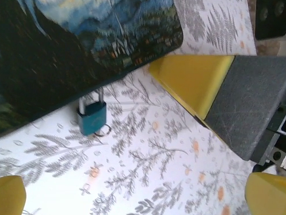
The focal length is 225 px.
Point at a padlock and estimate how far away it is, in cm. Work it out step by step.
Pixel: (92, 117)
Edges: (77, 115), (106, 109)
Size in pixels = √((106 − 77)² + (115 − 109)²) = 30 px
Actual size ≈ 2.5 cm
Depth = focal length × actual size / size in pixels = 225 × 2.5 / 30 = 18.8 cm
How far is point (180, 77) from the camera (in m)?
0.126
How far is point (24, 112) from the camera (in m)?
0.097
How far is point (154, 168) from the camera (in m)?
0.261
